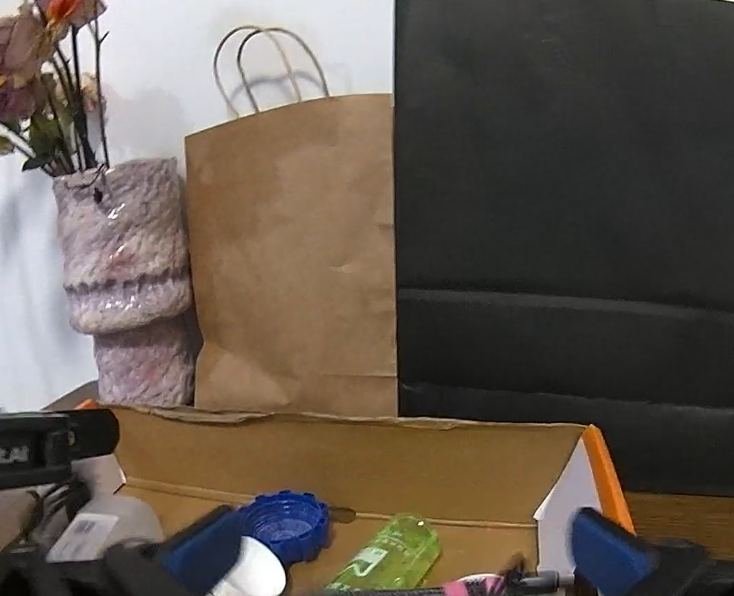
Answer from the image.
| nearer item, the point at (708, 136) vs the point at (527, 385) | The point at (708, 136) |
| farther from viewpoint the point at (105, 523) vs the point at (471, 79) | The point at (471, 79) |
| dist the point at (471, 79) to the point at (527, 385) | 7.6 inches |
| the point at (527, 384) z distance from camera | 12.1 inches |
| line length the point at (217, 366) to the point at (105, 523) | 10.4 inches |
